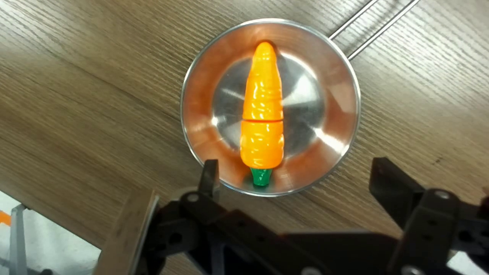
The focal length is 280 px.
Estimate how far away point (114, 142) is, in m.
0.252
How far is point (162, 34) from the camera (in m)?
0.232
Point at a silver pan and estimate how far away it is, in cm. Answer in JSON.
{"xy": [319, 83], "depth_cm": 22.5}
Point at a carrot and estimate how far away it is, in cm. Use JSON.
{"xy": [262, 123], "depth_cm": 20.1}
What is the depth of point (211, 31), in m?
0.228
